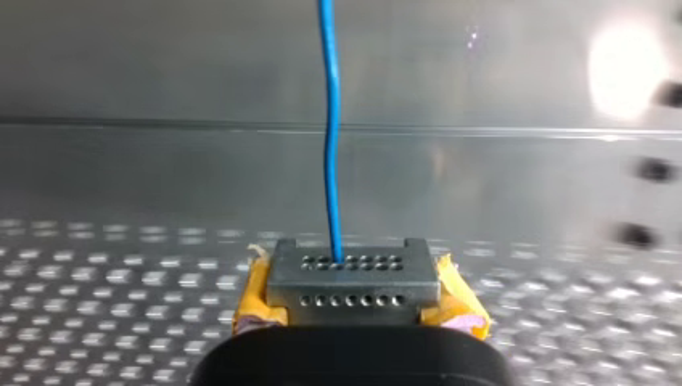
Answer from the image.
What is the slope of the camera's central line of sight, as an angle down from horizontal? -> 71 degrees
